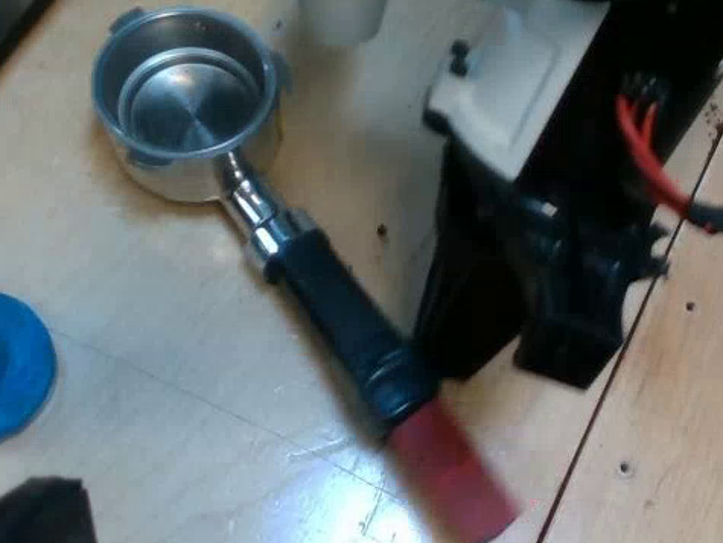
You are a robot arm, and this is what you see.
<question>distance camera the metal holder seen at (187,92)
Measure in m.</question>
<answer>It's roughly 0.334 m from the lens.</answer>
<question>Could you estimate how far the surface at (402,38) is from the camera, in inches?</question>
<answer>Around 14.9 in.</answer>
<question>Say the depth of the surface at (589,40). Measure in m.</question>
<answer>Maybe 0.200 m.</answer>
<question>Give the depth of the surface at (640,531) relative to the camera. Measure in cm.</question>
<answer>I'd say 31.1 cm.</answer>
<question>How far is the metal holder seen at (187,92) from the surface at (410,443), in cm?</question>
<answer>roughly 14.6 cm</answer>
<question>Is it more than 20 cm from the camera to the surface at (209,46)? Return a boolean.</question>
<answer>true</answer>
